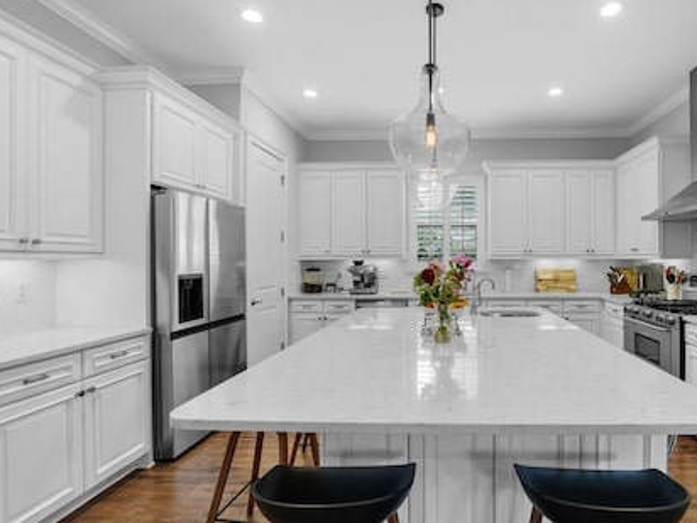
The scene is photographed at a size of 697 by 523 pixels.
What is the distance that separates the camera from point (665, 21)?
2954mm

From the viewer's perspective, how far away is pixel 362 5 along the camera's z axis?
10.1ft

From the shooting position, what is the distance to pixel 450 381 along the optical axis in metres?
1.53

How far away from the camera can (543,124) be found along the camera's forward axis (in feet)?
17.6

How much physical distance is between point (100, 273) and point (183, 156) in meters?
0.95

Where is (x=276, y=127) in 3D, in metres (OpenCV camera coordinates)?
(-0.70, -1.37, 5.23)

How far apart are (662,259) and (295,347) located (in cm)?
385

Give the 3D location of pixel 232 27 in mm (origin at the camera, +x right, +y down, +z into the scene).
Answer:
(-757, -1585, 3523)

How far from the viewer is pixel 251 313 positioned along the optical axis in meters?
4.45

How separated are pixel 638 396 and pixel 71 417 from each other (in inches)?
103

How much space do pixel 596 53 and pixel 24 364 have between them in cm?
404

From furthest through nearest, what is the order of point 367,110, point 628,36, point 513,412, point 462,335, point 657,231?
point 367,110 → point 657,231 → point 628,36 → point 462,335 → point 513,412

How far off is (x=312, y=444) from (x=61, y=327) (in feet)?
6.16

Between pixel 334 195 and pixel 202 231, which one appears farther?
pixel 334 195

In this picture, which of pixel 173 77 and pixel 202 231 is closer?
pixel 202 231

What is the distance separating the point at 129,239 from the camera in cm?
327

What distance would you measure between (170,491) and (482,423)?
93.5 inches

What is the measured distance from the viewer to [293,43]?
3700 millimetres

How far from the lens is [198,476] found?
10.1 ft

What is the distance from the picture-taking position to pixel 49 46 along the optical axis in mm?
2873

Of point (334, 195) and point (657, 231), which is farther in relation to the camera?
point (334, 195)

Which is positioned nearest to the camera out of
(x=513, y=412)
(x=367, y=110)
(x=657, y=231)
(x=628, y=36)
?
(x=513, y=412)

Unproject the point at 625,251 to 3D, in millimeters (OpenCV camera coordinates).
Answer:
(2983, -111, 4847)
